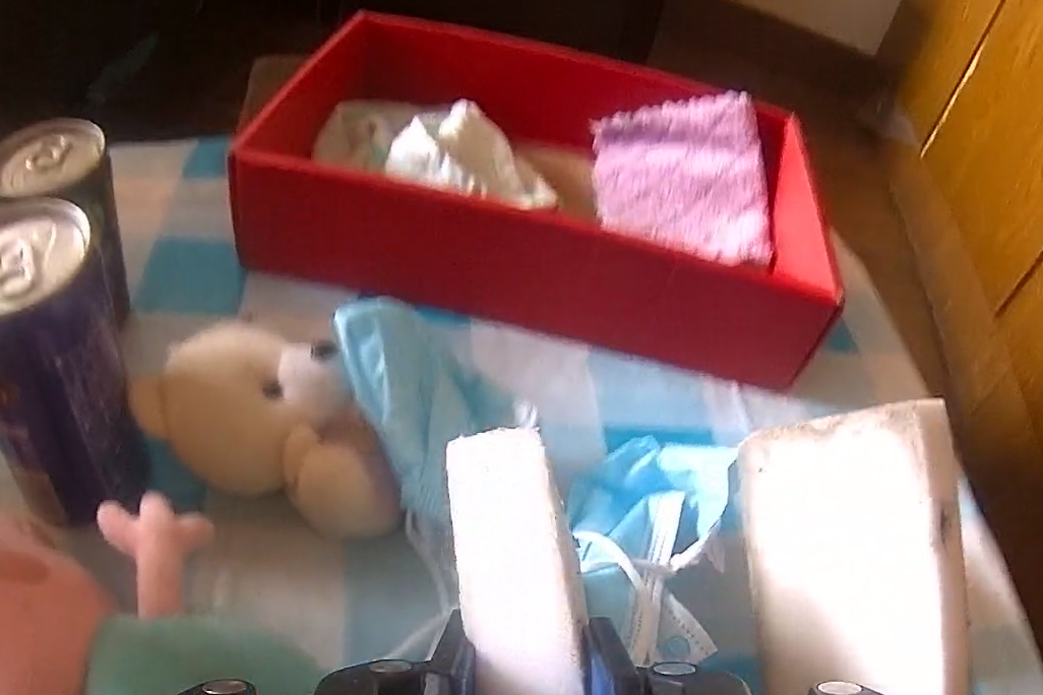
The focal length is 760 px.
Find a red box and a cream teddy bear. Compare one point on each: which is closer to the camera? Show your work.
Red box: at (541, 270), depth ≈ 33.4 cm
Cream teddy bear: at (259, 413), depth ≈ 24.7 cm
Depths: 24.7 < 33.4
Closer to the camera: cream teddy bear
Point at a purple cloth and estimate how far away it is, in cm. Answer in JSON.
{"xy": [677, 170], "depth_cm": 43.6}
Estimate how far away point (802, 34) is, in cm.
126.3
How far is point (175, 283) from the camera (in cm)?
33.8
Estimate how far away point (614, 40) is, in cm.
102.1
